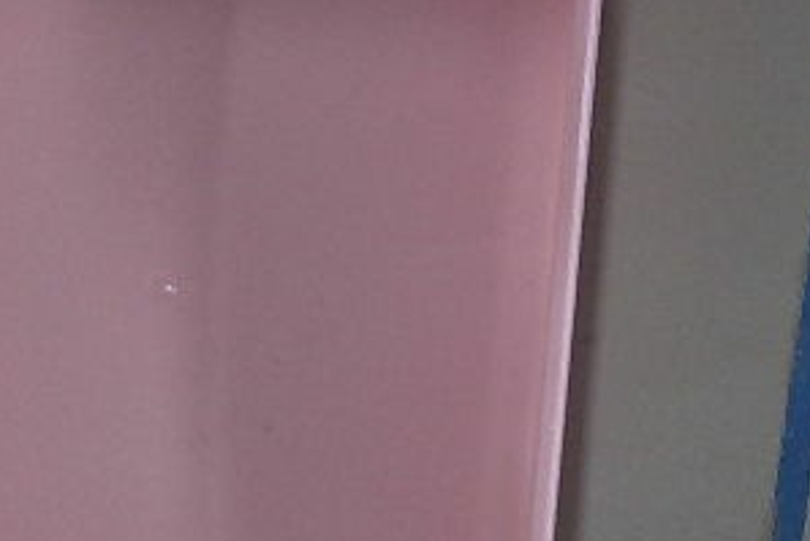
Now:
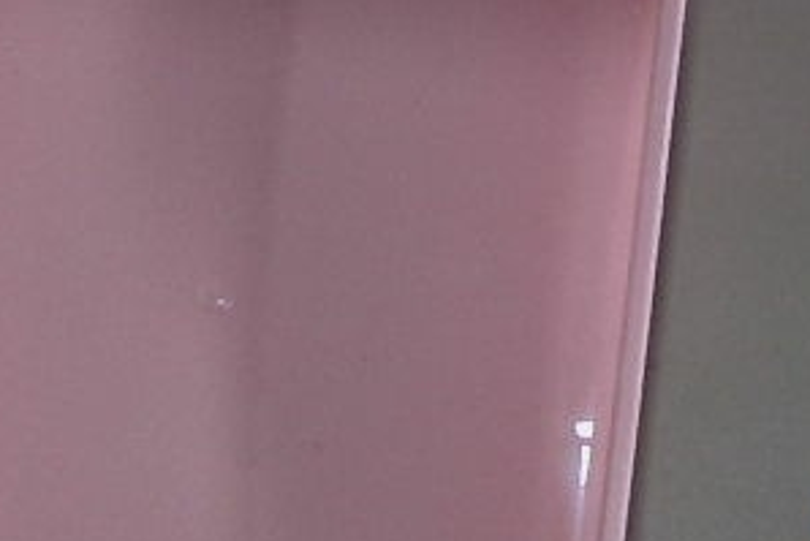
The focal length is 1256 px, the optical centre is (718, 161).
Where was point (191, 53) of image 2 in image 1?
[133, 45]
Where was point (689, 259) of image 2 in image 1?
[625, 235]
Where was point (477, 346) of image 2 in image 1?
[421, 325]
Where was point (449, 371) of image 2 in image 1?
[395, 349]
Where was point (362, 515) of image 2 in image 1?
[314, 492]
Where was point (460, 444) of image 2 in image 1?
[407, 420]
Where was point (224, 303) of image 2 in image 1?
[172, 289]
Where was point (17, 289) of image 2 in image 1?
out of view
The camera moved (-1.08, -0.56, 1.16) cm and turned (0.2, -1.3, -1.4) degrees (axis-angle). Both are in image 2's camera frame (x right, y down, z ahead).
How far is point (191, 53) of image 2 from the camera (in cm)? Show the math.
Match in image 1: (133, 45)
Lens distortion: small
Without the rotation = (133, 45) rotated by (-0.2, 1.3, 1.4) degrees = (170, 37)
Shift in x = 170 - 191 = -21 px
Pixels from centre = 170 - 718 = -548 px
Depth = (focal length × move right - pixels from centre × move ahead) / shift = (1256 × (-1.08) - (-548) × 1.16) / (-21) = (-1356.48 - (-635.68)) / (-21) = -720.8 / (-21) = 34.3 cm
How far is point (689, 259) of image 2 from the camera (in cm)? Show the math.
Match in image 1: (625, 235)
Lens distortion: small
Without the rotation = (625, 235) rotated by (-0.2, 1.3, 1.4) degrees = (652, 237)
Shift in x = 652 - 689 = -37 px
Pixels from centre = 652 - 718 = -66 px
Depth = (focal length × move right - pixels from centre × move ahead) / shift = (1256 × (-1.08) - (-66) × 1.16) / (-37) = (-1356.48 - (-76.56)) / (-37) = -1279.92 / (-37) = 34.6 cm
